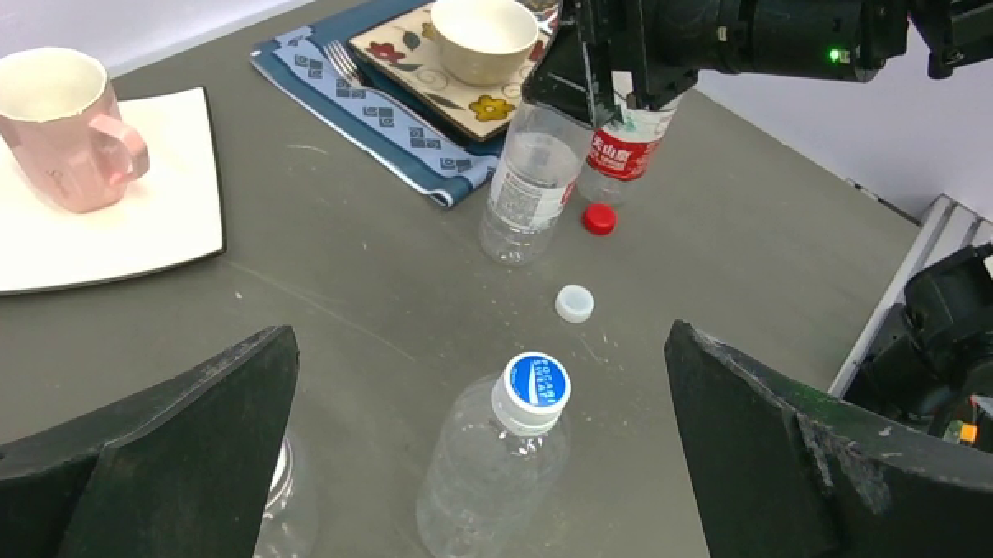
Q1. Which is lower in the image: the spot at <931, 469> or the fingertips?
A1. The spot at <931, 469> is lower in the image.

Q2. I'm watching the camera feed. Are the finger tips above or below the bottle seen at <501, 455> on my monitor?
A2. The finger tips appear above the bottle seen at <501, 455> in the photo.

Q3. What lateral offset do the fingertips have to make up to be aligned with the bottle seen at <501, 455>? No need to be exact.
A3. Right by 1 centimeter.

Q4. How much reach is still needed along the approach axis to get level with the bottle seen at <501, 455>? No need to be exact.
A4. 4 centimeters.

